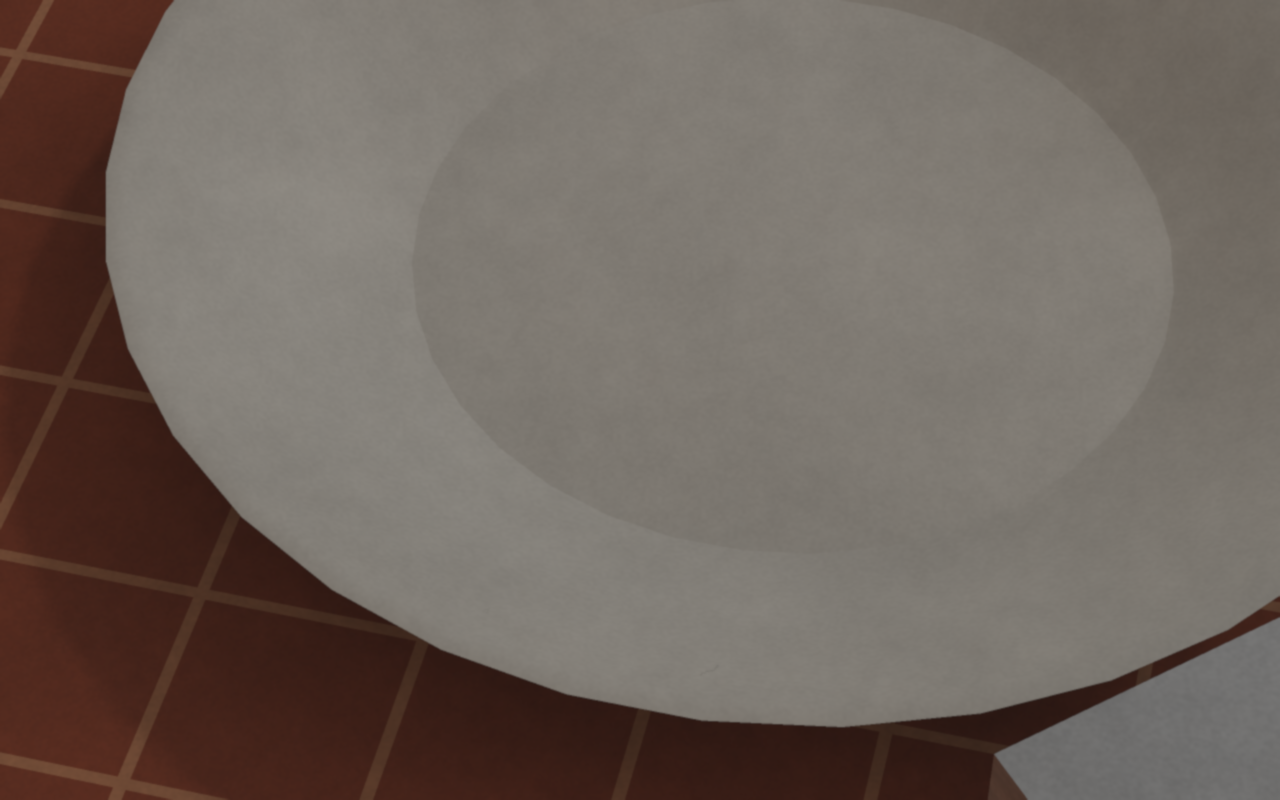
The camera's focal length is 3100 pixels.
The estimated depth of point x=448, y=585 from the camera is 41 centimeters.
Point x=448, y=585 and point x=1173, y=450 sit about 11 centimeters from each other.
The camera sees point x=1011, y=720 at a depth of 42 centimeters.
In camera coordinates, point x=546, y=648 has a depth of 40 centimeters.
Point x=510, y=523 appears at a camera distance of 43 centimeters.
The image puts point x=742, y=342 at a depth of 45 centimeters.
